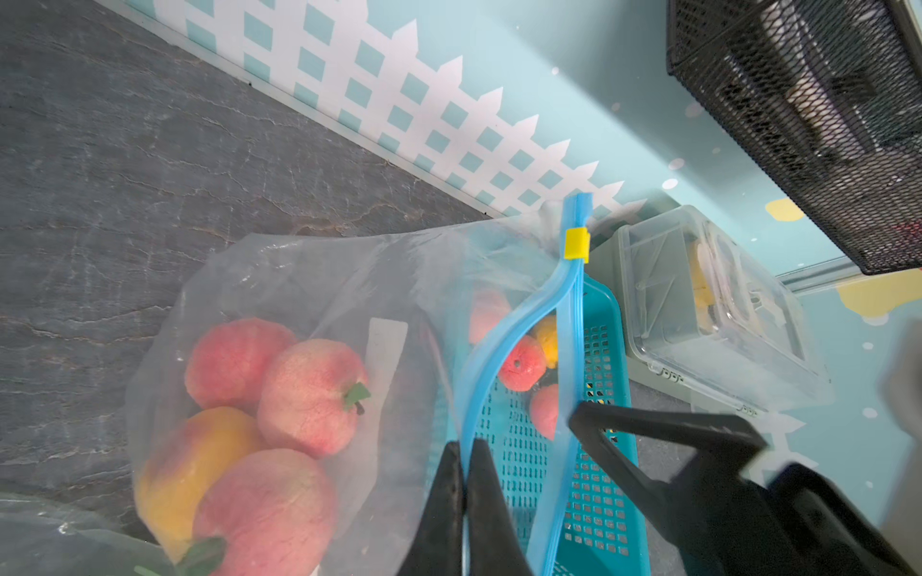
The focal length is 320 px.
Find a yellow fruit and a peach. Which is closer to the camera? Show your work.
Yellow fruit: pixel (219, 435), depth: about 22.1 cm
Peach: pixel (238, 349), depth: about 25.1 cm
Comparison: 22.1 < 25.1
Closer: yellow fruit
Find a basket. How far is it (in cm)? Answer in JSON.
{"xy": [805, 73], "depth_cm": 20.6}
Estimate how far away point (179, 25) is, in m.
0.384
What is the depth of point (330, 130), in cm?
43.3
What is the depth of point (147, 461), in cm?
24.1
